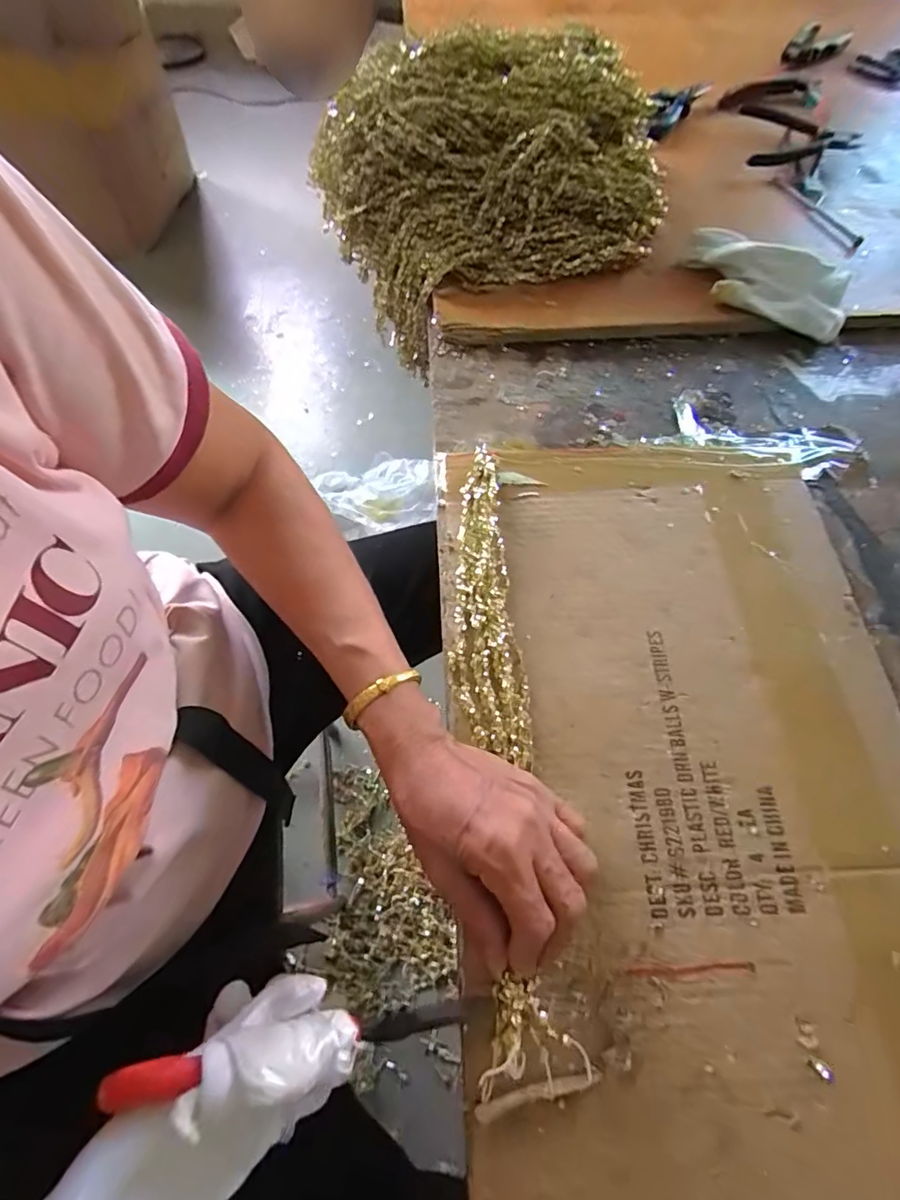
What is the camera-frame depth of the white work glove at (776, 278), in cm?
48.6
